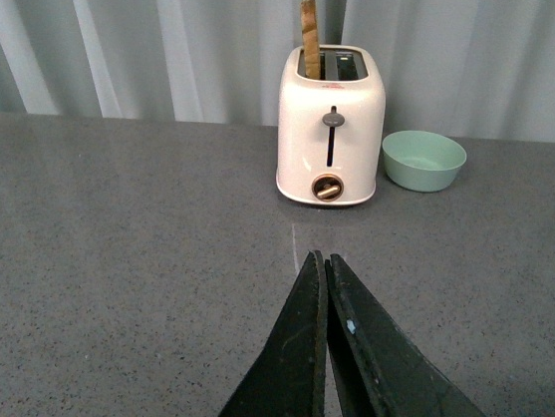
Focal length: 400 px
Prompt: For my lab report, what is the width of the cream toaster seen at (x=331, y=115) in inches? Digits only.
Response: 4.9

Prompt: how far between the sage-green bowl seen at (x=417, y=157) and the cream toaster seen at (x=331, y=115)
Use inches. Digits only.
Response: 10.6

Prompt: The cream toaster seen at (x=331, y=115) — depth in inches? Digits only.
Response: 17.1

